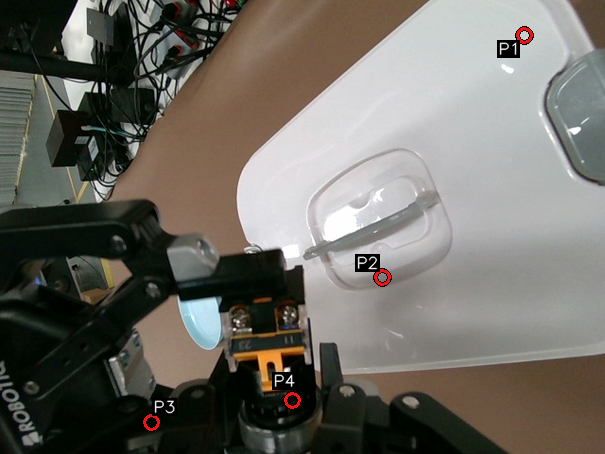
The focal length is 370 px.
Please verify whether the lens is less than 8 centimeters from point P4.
No.

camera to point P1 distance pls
20.0 centimeters.

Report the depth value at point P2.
29.6 centimeters.

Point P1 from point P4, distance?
22.0 centimeters.

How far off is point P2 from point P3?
21.8 centimeters.

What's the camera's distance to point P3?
10.9 centimeters.

